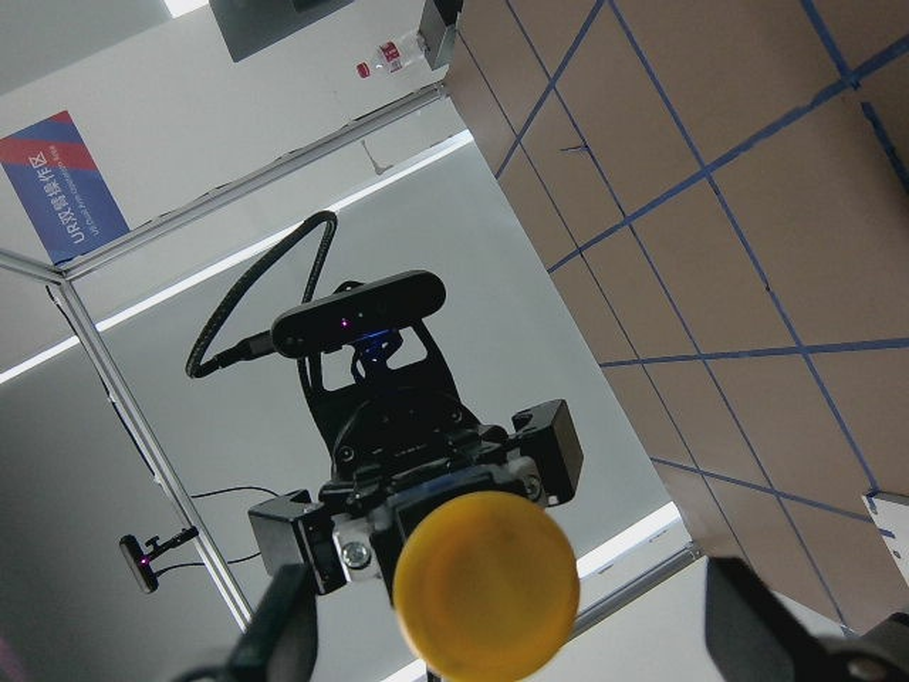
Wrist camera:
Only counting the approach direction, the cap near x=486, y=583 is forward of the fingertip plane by 9 mm.
